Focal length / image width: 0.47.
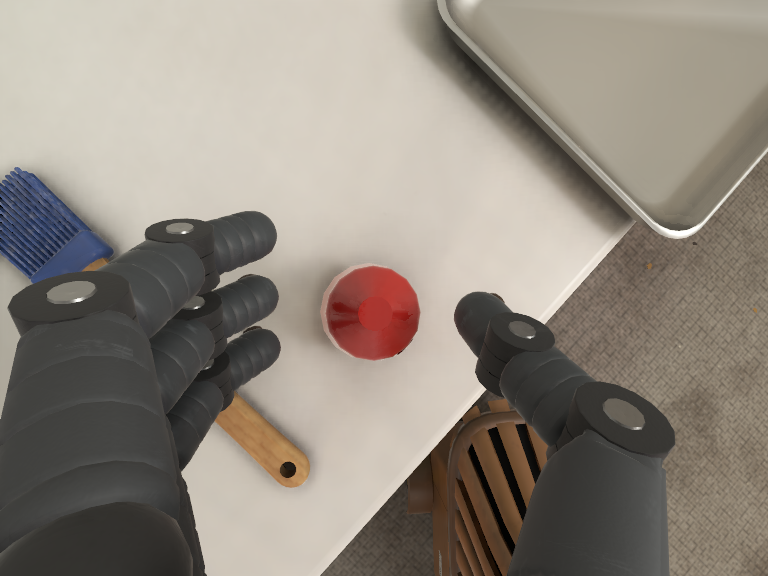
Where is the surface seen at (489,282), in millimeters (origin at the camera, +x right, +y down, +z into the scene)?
(59, -3, 210)

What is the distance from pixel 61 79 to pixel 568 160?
27.8cm

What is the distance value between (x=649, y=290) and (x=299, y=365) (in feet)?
3.79

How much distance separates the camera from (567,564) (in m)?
0.06

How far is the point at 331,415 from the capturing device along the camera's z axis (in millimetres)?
199

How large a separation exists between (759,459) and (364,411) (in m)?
1.42

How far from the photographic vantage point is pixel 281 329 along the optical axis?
199mm

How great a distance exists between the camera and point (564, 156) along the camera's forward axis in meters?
0.22

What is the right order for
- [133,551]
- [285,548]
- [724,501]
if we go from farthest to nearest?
[724,501]
[285,548]
[133,551]

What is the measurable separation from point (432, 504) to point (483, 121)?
0.85m

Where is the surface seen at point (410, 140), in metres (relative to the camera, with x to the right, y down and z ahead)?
(0.015, -0.082, 0.210)

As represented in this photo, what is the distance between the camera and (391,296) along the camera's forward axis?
133 millimetres

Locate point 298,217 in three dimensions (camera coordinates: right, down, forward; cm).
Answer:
(-4.6, -3.8, 20.3)

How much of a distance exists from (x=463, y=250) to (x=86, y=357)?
0.593 ft

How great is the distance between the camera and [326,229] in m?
0.20

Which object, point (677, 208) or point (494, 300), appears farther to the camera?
point (677, 208)

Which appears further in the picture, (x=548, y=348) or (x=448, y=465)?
(x=448, y=465)

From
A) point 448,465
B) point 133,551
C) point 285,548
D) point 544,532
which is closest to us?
point 133,551

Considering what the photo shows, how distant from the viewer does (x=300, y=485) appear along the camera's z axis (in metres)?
0.20

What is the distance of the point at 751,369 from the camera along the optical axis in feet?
3.48

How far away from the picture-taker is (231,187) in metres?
0.20

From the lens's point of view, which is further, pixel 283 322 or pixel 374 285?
pixel 283 322

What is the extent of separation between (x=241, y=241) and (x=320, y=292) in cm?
9.6
